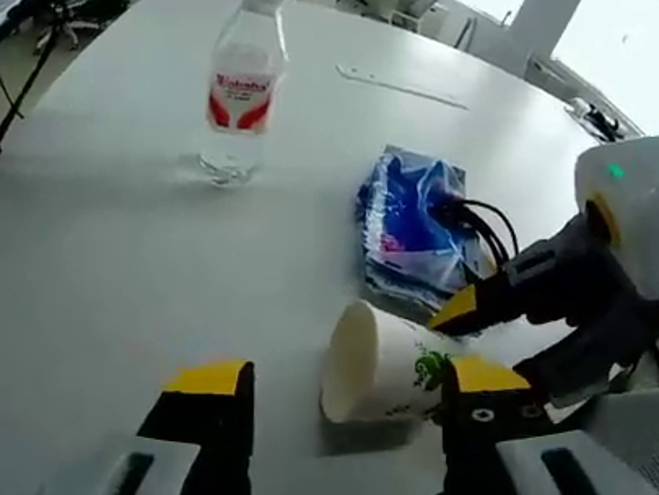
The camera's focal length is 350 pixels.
Is the camera more than 9 cm away from the spot at (376, 401)? True or false? -> True.
Is the camera more than 48 cm away from the white round table at pixel (111, 249)? True or false? -> False.
Is the camera more than 200 cm away from the spot at (554, 109)? True or false? -> False.
Is the camera more than 33 cm away from the spot at (230, 323)? True or false? -> False.
